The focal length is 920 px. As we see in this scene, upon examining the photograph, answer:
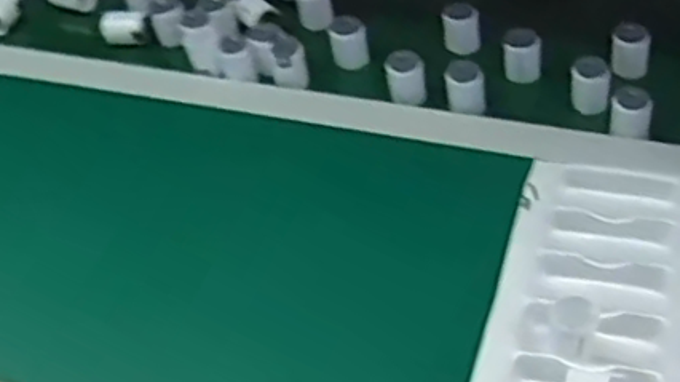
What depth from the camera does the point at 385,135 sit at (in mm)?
777

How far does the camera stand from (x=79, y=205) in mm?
933

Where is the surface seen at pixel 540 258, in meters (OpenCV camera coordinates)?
(0.139, 0.046, 0.627)

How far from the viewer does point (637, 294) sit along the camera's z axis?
60.2cm

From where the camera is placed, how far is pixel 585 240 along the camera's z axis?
639mm

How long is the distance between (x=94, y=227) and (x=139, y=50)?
0.18m

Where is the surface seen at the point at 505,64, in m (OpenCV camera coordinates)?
(0.146, -0.111, 0.807)

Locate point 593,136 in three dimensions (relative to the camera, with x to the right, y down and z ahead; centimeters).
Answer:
(20.4, -4.4, 72.7)

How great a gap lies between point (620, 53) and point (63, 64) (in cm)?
51.1

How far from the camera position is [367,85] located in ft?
2.84

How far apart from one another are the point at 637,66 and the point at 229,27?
1.242 ft

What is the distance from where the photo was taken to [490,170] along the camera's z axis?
756 mm

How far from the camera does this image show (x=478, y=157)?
2.475 feet

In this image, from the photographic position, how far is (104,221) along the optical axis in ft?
3.07

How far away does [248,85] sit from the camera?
33.45 inches
